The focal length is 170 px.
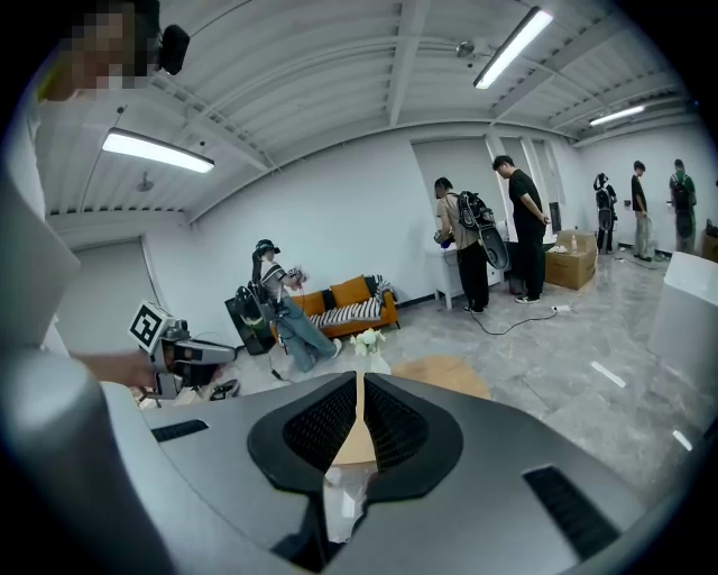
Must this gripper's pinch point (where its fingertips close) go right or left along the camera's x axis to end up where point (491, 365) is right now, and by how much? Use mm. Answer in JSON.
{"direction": "right", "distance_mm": 1079}

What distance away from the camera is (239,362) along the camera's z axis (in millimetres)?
2379

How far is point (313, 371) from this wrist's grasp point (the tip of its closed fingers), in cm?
198.1

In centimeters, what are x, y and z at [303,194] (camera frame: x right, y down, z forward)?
(-84.2, -141.3, 226.1)

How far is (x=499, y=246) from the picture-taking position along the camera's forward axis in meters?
1.429

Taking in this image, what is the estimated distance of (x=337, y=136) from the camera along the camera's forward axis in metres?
1.919

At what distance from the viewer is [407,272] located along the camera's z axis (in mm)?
2545

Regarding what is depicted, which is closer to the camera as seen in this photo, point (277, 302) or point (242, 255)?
point (277, 302)

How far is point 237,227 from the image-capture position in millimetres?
2343

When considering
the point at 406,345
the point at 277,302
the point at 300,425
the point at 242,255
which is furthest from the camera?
the point at 242,255

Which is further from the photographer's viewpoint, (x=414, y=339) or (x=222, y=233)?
(x=222, y=233)

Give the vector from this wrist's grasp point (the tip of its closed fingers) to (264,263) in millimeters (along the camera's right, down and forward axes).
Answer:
(-953, -318, 1449)

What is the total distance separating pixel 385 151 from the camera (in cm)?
209.8

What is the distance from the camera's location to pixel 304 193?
225.7cm

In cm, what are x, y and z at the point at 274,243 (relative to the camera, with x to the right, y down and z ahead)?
(-133.0, -72.4, 241.7)

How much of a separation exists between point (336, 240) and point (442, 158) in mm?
2185

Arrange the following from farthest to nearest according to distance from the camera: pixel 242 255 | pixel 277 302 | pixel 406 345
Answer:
1. pixel 242 255
2. pixel 406 345
3. pixel 277 302

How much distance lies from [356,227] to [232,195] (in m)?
2.179

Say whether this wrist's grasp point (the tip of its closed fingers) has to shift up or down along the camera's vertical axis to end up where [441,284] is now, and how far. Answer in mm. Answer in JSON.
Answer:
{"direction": "up", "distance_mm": 126}

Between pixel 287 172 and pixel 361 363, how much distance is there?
2844 mm

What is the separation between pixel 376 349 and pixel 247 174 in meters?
3.045

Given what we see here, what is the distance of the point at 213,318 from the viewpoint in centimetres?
261.2

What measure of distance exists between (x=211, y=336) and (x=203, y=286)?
1.006 m

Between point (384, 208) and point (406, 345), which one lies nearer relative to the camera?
point (406, 345)

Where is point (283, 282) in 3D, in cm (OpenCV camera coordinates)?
(-75.5, -7.2, 158.1)

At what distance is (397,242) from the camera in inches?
95.80

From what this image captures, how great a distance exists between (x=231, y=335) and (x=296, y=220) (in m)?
2.478
